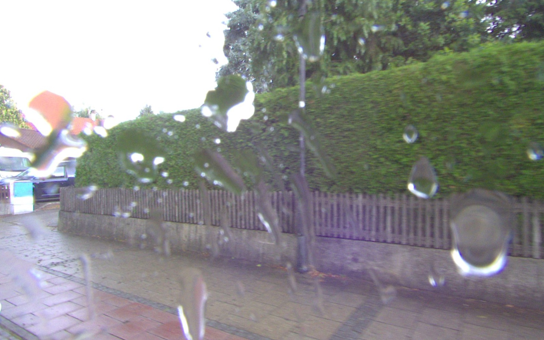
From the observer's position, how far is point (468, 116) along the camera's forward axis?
3304mm

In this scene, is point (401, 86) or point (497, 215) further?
point (401, 86)

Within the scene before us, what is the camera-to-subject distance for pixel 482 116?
3217 mm

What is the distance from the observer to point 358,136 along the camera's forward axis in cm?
400

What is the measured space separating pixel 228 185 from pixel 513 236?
3.94 m

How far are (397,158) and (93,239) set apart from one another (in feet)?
21.8

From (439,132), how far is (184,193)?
4.30 metres

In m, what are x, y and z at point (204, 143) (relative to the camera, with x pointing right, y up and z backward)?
(-1.16, 0.43, -5.68)

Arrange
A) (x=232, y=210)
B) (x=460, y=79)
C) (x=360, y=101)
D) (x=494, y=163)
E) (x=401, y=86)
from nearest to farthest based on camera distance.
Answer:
(x=494, y=163)
(x=460, y=79)
(x=401, y=86)
(x=360, y=101)
(x=232, y=210)

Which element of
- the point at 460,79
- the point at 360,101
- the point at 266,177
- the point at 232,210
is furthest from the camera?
the point at 232,210

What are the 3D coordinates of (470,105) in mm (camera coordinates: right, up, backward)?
(2071, 647, -3297)

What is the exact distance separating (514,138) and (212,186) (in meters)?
4.29

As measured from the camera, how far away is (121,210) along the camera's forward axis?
715cm

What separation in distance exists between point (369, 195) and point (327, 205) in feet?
2.21

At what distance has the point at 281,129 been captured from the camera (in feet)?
15.5

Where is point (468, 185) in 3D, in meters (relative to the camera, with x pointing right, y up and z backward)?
(2.07, -0.16, -3.32)

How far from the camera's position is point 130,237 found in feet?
22.5

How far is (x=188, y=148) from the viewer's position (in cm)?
590

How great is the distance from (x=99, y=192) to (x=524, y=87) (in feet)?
26.4

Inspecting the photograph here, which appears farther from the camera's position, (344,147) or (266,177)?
(266,177)

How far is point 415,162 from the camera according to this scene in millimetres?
3620

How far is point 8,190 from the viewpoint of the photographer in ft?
42.0

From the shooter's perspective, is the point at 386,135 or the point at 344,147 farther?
the point at 344,147
